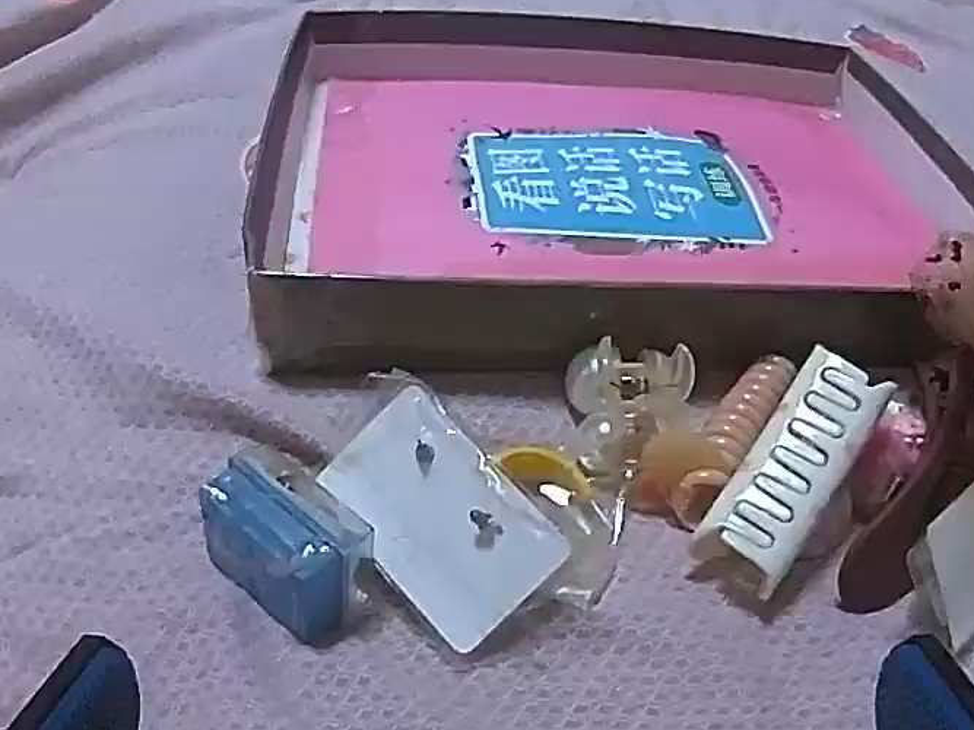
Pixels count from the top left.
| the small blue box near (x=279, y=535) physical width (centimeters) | 3.3 |
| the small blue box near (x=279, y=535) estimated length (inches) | 1.9 |
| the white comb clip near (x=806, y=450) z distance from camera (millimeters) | 240 |
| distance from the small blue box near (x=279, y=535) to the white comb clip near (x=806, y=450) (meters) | 0.143 |
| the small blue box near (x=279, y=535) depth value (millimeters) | 216 |
